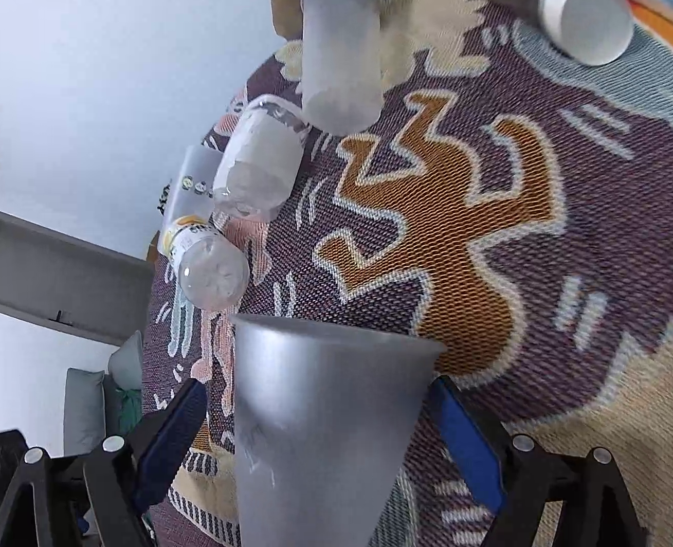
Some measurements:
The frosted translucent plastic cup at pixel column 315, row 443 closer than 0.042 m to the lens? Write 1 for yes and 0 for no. 0
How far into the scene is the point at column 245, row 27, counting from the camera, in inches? approximately 46.5 in
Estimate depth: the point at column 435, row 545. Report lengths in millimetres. approximately 101 mm
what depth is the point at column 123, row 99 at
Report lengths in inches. approximately 51.9 in
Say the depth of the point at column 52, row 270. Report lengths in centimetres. approximately 181.4 cm
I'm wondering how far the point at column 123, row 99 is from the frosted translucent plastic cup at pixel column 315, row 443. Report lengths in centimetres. approximately 203.9 cm
